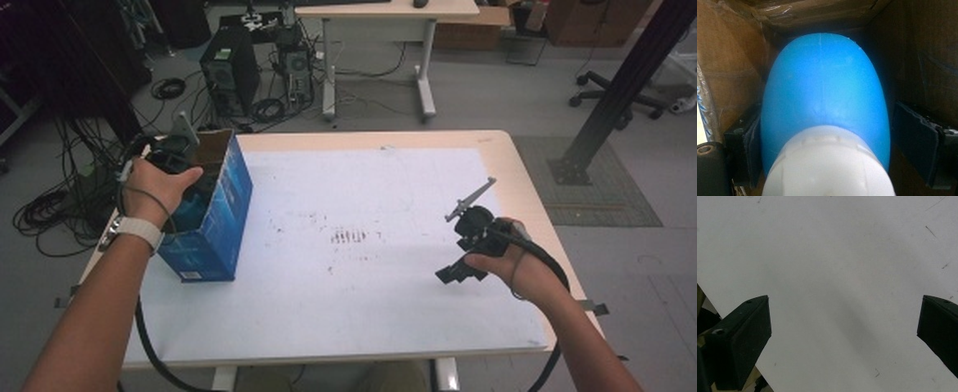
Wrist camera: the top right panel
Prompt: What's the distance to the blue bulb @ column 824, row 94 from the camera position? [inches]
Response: 2.9 inches.

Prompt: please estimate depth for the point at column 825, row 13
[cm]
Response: 13.8 centimetres.

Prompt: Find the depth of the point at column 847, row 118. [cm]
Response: 7.2 centimetres.

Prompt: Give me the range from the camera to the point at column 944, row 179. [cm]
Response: 7.0 centimetres.

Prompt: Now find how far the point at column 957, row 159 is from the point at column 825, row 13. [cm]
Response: 12.3 centimetres.

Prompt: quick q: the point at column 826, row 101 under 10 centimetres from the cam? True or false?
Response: True.

